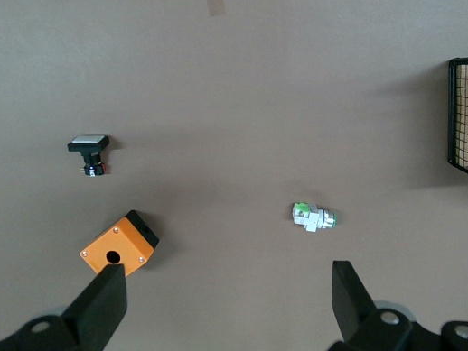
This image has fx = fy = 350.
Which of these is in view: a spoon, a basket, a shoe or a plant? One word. Basket
Shift needed to aim at the black square-faced button seen at 88,152, excluding any forward motion? In centimetres, please. Round it. left: 24 cm, then up: 1 cm
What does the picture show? A view down onto a plain greyish surface with an orange and black box, two small button-like parts, the edge of a dark mesh basket, and black gripper fingers at the bottom.
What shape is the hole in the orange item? Round, like a circle
